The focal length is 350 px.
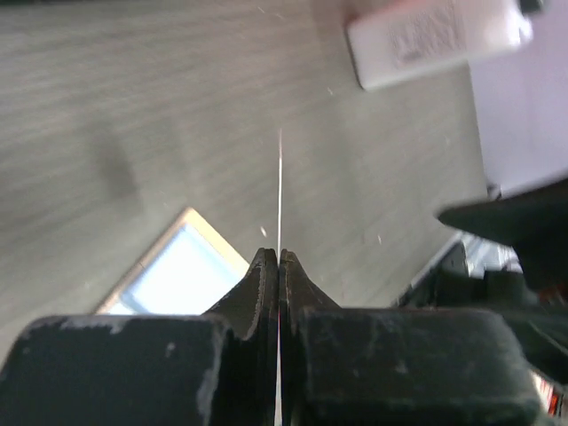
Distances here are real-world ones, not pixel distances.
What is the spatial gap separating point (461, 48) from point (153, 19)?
0.265 metres

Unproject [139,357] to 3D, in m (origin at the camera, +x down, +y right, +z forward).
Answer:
(0.013, -0.013, 0.031)

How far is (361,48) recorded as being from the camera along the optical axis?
0.382m

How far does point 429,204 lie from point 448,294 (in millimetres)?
135

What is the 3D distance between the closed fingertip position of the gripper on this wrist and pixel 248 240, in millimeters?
171

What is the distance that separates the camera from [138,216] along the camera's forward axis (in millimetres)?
253

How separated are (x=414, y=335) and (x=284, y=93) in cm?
33.2

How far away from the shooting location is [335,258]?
1.291 feet

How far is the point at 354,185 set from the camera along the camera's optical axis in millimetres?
411

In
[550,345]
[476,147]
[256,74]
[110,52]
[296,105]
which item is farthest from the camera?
[476,147]

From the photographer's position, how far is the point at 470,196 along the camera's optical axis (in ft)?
2.055

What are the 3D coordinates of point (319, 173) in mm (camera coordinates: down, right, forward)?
(-44, 36, 373)

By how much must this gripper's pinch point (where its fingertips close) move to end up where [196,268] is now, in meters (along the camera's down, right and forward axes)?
(0.024, -0.066, 0.125)

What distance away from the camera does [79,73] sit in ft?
0.741

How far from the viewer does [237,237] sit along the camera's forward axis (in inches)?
12.16

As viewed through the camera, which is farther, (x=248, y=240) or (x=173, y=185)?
(x=248, y=240)

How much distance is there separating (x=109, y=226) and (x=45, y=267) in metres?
0.045

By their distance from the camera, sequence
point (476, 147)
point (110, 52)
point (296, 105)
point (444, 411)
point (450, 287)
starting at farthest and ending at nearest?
point (476, 147)
point (450, 287)
point (296, 105)
point (110, 52)
point (444, 411)

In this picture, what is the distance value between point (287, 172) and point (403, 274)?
9.92 inches

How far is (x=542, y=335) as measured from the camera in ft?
0.616

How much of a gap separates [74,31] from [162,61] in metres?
0.058

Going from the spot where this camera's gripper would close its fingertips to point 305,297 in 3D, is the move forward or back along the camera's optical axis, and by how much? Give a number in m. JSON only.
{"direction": "back", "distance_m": 0.059}

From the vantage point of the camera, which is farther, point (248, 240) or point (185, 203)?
point (248, 240)

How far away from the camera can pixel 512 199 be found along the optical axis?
231mm

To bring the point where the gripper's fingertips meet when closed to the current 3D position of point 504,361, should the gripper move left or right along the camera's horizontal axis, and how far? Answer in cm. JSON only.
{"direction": "right", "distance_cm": 2.3}

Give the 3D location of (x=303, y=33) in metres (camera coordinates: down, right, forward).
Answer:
(-0.184, 0.019, 0.351)

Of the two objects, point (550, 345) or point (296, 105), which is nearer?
point (550, 345)
